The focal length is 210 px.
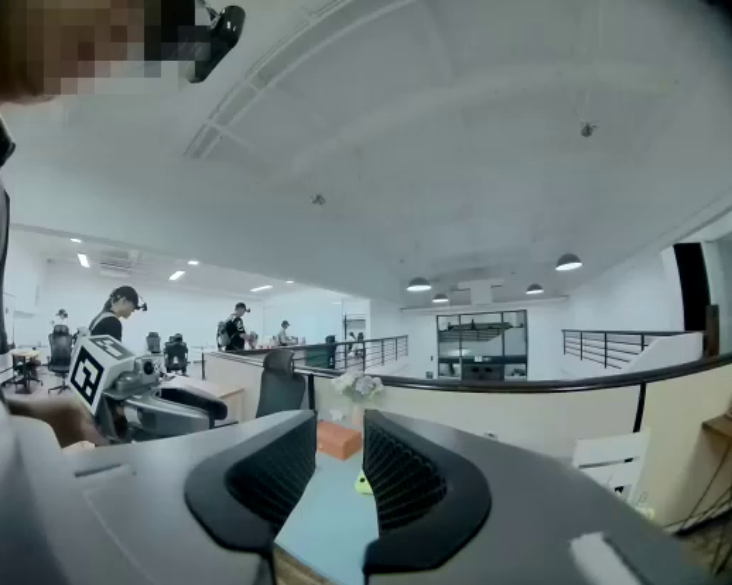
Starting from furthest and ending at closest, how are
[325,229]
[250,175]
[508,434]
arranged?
[325,229], [250,175], [508,434]

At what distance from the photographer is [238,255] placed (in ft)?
8.414

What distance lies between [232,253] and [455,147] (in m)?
3.320

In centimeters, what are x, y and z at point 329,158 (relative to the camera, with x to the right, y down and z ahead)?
(-46.0, -184.2, 264.9)

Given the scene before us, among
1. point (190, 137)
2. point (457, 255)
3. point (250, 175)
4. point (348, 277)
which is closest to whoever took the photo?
point (190, 137)

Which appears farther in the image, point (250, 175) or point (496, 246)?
point (496, 246)

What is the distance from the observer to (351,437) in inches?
30.91

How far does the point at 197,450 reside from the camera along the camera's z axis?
0.144 feet

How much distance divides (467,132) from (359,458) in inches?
133.56

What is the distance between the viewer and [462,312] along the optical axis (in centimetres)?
691.1

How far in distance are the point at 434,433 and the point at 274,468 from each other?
0.214 feet

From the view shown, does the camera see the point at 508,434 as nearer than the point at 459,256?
Yes

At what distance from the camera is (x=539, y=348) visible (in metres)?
5.542

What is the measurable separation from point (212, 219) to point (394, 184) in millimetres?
2690

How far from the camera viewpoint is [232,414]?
4.886 feet

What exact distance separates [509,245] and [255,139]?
225.78 inches

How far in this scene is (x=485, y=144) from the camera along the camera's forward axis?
2414mm

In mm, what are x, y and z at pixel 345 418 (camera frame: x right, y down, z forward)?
(-110, 747, 1127)

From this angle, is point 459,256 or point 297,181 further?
point 459,256

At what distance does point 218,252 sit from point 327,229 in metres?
2.110

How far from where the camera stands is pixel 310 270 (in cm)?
370.0

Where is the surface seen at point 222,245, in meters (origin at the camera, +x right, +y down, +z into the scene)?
(-1.830, -0.638, 2.361)

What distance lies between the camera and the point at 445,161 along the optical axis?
9.100ft
